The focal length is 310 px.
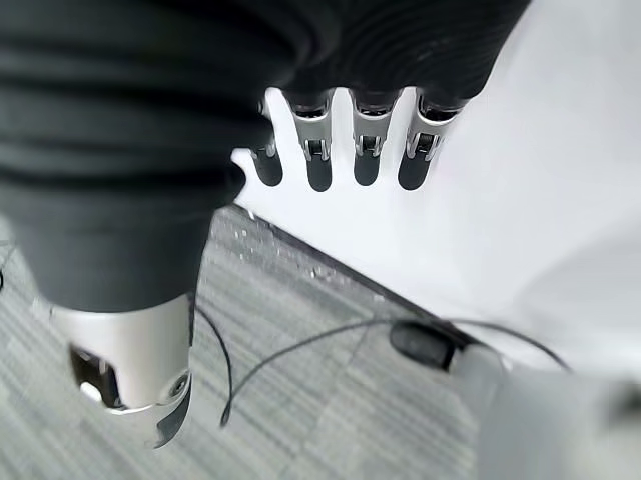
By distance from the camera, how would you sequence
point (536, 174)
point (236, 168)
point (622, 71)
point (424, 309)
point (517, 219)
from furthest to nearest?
point (424, 309) → point (517, 219) → point (536, 174) → point (622, 71) → point (236, 168)

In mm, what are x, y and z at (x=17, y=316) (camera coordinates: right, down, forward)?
(-721, 159, 790)

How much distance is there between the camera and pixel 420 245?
0.436 metres

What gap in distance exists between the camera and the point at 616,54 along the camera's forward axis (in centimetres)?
16.7

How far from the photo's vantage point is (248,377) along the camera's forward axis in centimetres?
63.0

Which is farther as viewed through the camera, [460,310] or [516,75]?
[460,310]

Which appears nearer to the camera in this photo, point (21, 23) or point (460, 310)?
point (21, 23)

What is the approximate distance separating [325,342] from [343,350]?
0.038m

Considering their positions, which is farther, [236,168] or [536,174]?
[536,174]

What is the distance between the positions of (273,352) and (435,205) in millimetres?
430

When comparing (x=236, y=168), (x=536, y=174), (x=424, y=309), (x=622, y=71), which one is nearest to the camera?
(x=236, y=168)

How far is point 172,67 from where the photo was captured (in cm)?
4.6

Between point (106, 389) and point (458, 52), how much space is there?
0.114m

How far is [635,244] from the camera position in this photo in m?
0.257

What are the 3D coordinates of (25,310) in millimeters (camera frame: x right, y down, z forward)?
(-699, 143, 789)

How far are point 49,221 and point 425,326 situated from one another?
2.024ft

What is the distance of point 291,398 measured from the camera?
604 mm

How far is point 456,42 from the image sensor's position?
6.9cm

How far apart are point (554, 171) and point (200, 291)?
25.05 inches

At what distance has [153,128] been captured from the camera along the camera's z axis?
49mm

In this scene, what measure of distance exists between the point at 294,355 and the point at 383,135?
53.9 cm

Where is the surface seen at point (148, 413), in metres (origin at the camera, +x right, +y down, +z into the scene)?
(-0.046, 0.047, 0.092)

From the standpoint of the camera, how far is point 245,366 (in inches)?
25.06
